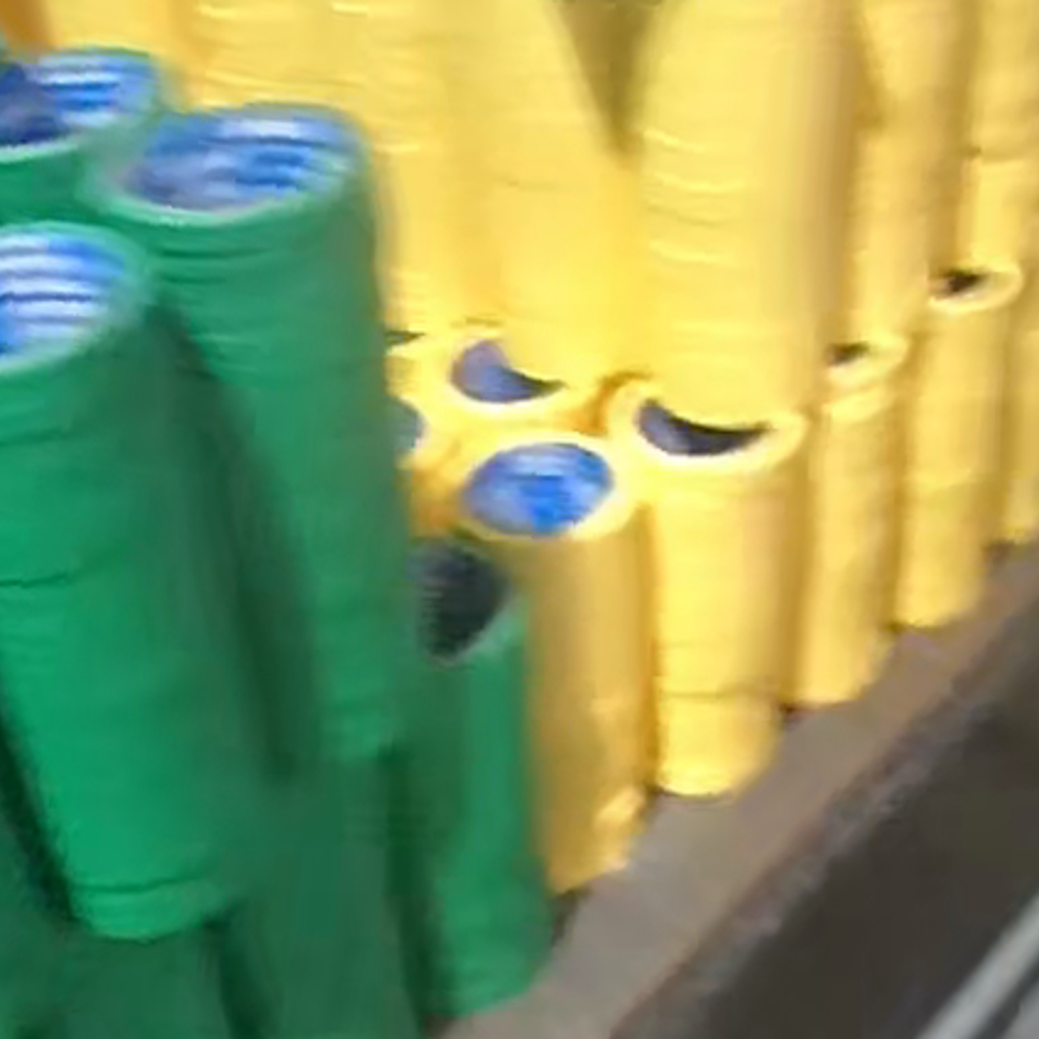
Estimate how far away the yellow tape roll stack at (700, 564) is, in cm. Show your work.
Edges: (702, 423), (689, 795)
Real size ≈ 20.2 cm
Size in pixels = √((702 − 689)² + (795 − 423)²) = 372 px
Focal length ≈ 1670 px
Distance from the camera = focal length × real size / size in pixels = 1670 × 20.2 / 372 = 90.7 cm
